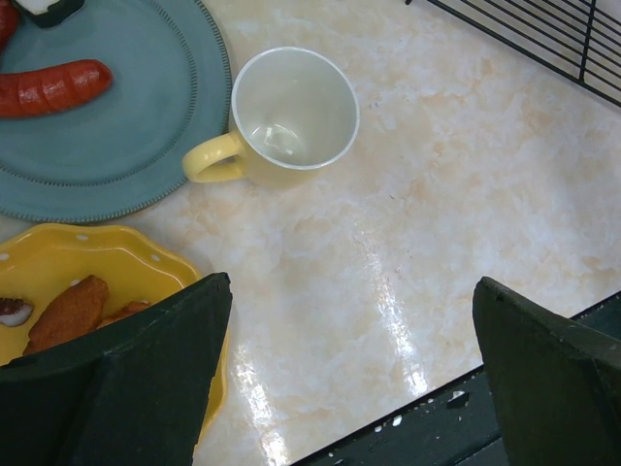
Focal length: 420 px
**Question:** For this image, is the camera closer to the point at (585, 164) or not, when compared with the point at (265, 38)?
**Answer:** no

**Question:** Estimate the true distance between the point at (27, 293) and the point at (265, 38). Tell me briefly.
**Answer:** About 271 mm.

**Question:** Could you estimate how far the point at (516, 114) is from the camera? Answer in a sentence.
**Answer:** It's 426 mm away.

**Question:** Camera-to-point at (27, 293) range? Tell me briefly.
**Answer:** 300 mm from the camera.

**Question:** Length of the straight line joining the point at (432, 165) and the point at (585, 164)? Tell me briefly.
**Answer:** approx 196 mm

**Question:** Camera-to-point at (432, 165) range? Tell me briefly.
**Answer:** 396 mm or so.

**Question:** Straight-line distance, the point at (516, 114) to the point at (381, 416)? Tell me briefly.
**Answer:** About 333 mm.

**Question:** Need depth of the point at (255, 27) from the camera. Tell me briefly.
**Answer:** Roughly 371 mm from the viewpoint.

